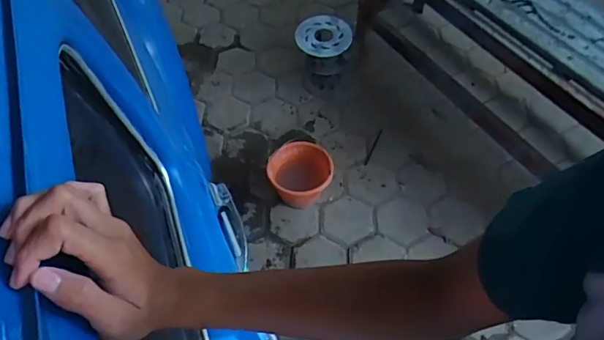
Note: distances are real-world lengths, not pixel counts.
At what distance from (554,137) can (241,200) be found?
1.146m

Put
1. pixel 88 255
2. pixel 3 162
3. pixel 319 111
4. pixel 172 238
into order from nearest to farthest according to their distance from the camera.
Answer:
pixel 88 255 < pixel 3 162 < pixel 172 238 < pixel 319 111

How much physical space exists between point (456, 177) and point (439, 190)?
8.5 centimetres

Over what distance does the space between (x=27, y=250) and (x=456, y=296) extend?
1.009ft

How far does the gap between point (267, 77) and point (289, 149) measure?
49.9cm

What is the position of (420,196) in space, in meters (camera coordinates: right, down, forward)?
(0.424, 0.095, 1.733)

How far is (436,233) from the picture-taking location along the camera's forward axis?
5.445ft

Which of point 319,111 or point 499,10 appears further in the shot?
point 319,111

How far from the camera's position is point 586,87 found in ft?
4.424

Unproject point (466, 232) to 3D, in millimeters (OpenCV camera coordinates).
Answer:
(554, 211, 1640)

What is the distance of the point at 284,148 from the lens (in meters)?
1.753

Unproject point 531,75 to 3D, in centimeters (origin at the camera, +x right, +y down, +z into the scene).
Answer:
(66.1, -27.0, 139.8)

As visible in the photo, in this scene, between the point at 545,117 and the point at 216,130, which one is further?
the point at 216,130

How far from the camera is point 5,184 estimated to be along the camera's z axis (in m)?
0.329

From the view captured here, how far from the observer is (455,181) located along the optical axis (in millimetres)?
1743

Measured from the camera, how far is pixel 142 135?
71.6 centimetres

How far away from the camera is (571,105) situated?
1.348m

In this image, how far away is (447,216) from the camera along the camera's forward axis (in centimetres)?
168.3

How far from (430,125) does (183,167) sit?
1.245 metres

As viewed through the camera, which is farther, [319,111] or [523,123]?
[319,111]

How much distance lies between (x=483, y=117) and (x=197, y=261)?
1.377 metres

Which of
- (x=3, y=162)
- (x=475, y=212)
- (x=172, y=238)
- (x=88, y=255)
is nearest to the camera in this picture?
(x=88, y=255)

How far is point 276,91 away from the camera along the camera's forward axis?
2099mm
